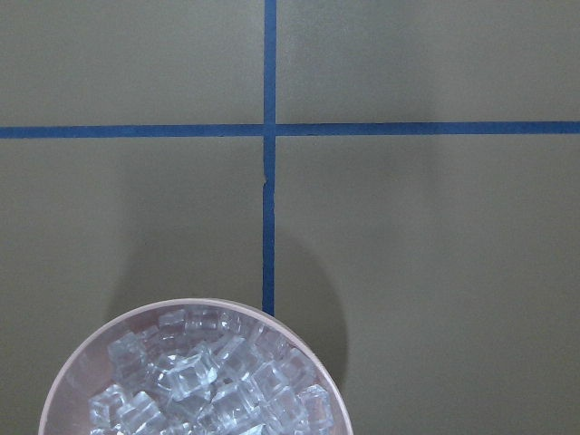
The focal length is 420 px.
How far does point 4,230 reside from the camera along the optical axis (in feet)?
1.197

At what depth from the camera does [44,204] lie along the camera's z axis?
363mm

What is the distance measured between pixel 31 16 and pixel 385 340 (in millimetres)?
412

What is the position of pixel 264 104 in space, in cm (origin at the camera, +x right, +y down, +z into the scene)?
(-2.3, -9.4, 35.2)

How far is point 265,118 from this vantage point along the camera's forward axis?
1.156 feet

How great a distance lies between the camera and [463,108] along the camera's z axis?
0.343 metres

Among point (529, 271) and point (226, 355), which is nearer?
point (226, 355)

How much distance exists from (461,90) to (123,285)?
32.7 cm

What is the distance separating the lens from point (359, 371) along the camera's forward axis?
1.147ft

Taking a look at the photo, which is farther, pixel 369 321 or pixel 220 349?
pixel 369 321

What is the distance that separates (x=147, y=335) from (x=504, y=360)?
0.932ft

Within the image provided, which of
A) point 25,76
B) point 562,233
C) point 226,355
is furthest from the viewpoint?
point 25,76

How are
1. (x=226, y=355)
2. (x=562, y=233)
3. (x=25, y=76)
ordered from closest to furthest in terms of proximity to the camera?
1. (x=226, y=355)
2. (x=562, y=233)
3. (x=25, y=76)

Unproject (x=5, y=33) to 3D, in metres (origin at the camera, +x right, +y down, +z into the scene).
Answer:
(-0.249, -0.160, 0.364)

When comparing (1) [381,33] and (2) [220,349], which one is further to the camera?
(1) [381,33]

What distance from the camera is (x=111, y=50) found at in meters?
0.359

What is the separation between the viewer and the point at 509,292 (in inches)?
13.51

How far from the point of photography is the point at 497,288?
34.4 centimetres

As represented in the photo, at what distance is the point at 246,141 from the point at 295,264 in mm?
111

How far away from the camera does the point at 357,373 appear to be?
0.350 meters

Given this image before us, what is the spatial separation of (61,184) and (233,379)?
8.79 inches

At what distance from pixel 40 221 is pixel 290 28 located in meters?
0.271

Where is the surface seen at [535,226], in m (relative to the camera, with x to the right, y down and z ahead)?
(0.199, 0.008, 0.342)
